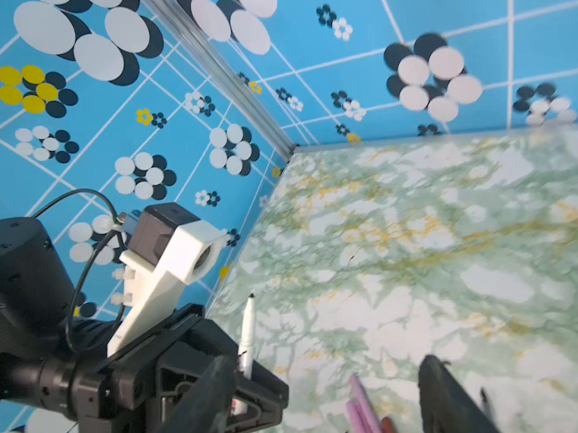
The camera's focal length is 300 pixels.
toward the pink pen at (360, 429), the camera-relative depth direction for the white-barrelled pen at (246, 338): farther
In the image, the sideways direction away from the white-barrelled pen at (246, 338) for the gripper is right.
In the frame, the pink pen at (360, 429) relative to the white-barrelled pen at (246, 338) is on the right.
